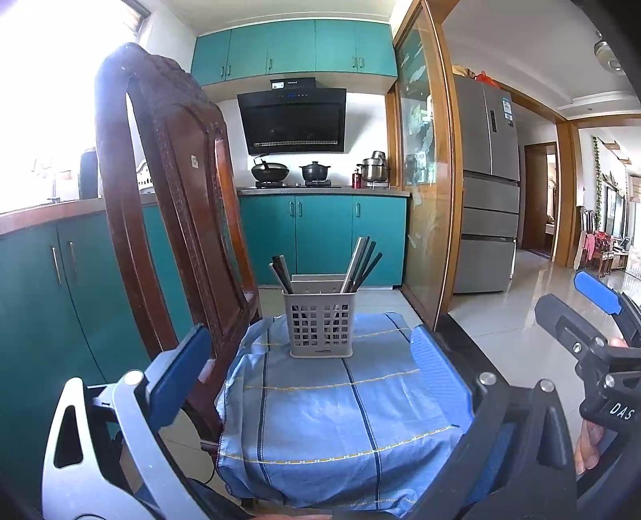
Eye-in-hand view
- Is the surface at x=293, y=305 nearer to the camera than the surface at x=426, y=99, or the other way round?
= surface at x=293, y=305
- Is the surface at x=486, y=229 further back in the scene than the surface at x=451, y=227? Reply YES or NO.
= YES
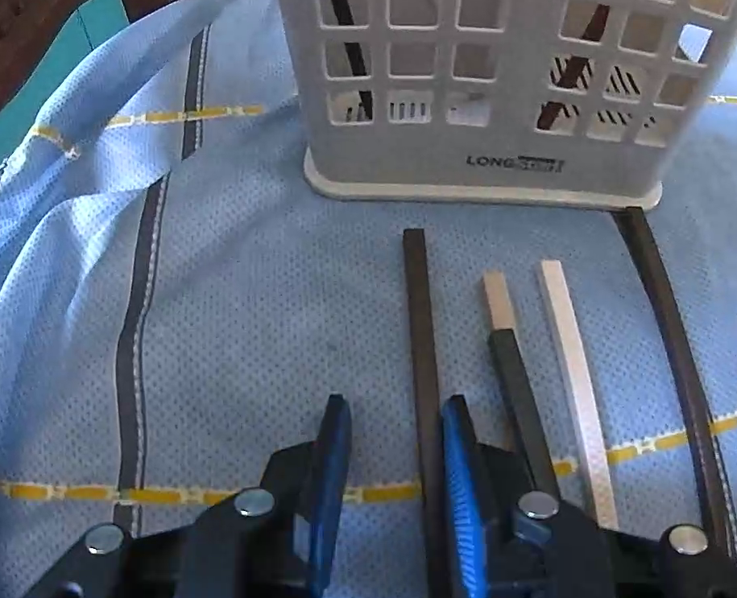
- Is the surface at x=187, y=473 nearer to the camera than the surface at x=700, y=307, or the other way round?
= surface at x=187, y=473
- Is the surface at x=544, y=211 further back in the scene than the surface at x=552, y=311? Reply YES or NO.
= YES
